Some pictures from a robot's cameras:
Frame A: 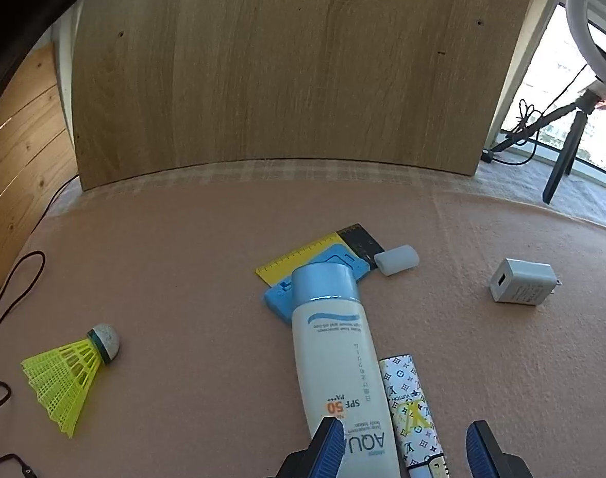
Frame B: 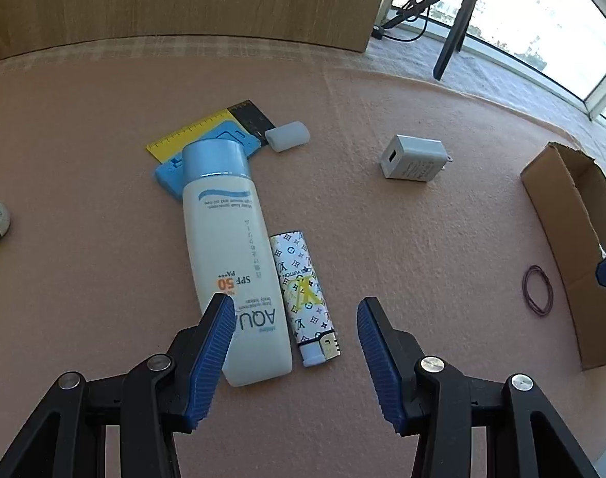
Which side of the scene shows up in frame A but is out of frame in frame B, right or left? left
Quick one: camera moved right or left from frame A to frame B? right
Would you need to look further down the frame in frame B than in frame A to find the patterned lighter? no
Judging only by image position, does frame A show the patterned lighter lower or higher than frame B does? lower
